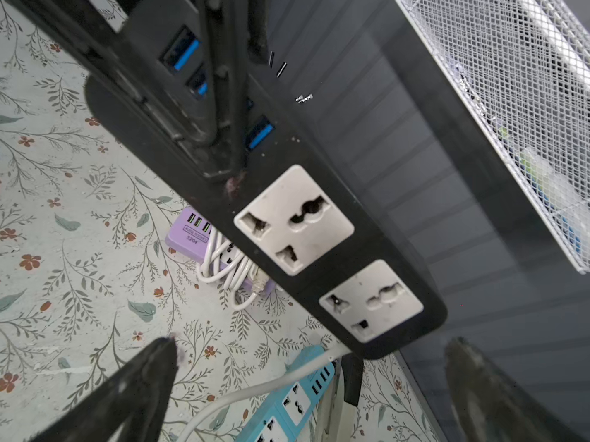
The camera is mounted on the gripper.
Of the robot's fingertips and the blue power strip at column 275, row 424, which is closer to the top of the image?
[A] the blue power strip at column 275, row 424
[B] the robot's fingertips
[B]
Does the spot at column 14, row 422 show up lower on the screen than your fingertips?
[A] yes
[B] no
[A]
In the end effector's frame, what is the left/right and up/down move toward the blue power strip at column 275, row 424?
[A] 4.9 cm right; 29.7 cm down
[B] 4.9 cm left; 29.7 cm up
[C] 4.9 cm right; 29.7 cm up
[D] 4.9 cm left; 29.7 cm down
[D]
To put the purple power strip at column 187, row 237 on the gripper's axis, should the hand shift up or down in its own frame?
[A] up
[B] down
[B]
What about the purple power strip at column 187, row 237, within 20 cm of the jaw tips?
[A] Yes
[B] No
[B]
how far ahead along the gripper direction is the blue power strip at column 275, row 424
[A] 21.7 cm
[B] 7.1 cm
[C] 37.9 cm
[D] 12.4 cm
[D]
